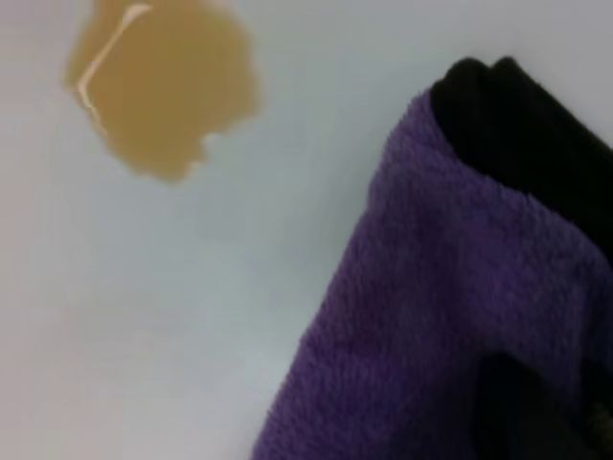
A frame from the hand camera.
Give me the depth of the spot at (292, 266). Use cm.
13.9
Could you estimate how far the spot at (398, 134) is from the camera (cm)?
13.7
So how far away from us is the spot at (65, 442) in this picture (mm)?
139
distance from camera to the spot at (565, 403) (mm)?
117
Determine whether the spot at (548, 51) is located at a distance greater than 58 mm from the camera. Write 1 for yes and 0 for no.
1
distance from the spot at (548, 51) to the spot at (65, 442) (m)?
0.147
